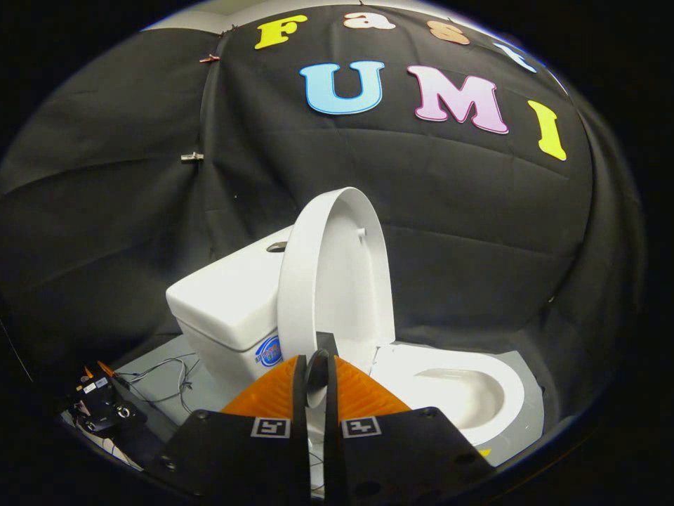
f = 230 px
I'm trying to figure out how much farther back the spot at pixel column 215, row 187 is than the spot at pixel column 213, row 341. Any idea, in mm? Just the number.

718

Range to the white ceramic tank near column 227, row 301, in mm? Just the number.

166

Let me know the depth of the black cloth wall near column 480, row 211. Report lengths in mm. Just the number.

663

